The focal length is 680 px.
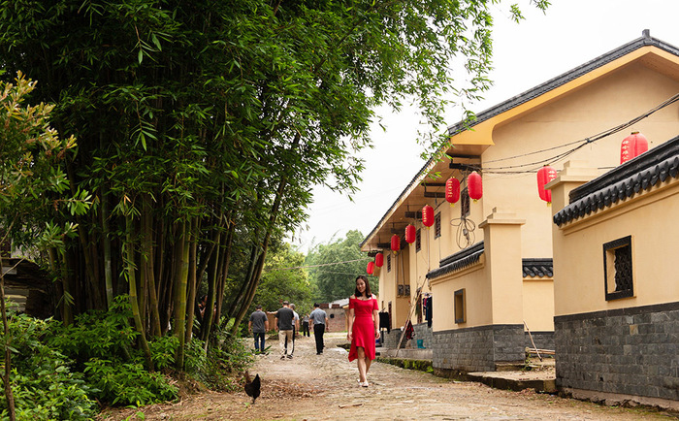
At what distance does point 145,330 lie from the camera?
7547 millimetres

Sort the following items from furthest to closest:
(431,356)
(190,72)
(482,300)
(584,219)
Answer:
(431,356) → (482,300) → (584,219) → (190,72)

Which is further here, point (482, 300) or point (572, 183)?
point (482, 300)

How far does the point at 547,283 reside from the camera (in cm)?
1278

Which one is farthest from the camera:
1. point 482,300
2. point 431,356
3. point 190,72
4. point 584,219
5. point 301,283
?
point 301,283

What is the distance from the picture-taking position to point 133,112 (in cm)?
659

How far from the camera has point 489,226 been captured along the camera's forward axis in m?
11.4

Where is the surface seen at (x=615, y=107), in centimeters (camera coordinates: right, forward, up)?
(625, 1531, 234)

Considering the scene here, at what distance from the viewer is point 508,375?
9.91 metres

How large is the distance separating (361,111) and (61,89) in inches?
127

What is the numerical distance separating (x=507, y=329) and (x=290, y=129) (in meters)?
5.42

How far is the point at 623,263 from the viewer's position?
737 centimetres

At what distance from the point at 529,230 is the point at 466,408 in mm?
8637

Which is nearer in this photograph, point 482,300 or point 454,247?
point 482,300

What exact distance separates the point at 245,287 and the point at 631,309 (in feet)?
16.7

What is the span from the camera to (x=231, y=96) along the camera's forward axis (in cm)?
627

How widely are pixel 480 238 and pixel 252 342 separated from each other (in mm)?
10745

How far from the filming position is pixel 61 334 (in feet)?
23.5

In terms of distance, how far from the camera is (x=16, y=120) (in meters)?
4.46

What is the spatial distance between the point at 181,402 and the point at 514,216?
6523 millimetres

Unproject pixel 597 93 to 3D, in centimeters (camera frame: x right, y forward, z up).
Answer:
(585, 1537, 266)

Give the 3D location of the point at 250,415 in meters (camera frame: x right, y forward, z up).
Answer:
(-0.85, 6.45, -1.95)
